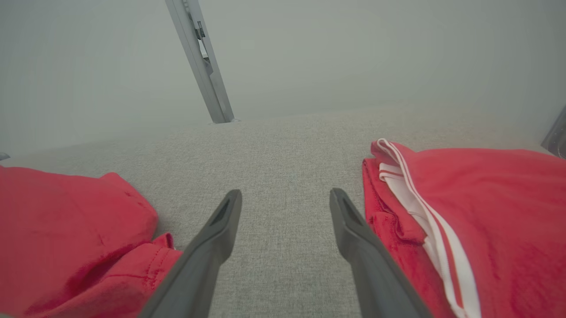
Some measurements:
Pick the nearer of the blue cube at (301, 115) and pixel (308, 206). I can't tell, because I don't see any blue cube.
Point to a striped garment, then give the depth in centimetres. (477, 212), 14.8 cm
